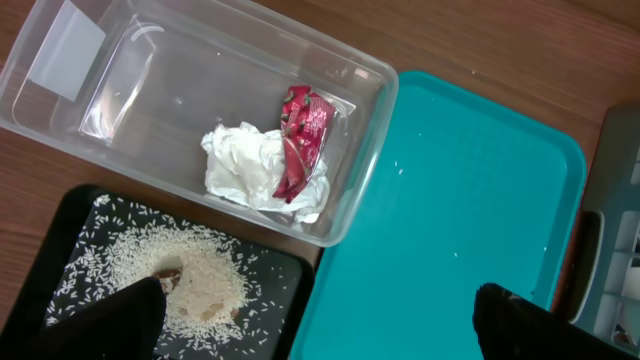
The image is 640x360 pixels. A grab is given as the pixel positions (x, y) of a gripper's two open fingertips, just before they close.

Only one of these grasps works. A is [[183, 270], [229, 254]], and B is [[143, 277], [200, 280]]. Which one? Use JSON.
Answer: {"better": "B", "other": "misses"}

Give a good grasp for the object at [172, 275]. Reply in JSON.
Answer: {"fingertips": [[157, 284], [190, 274]]}

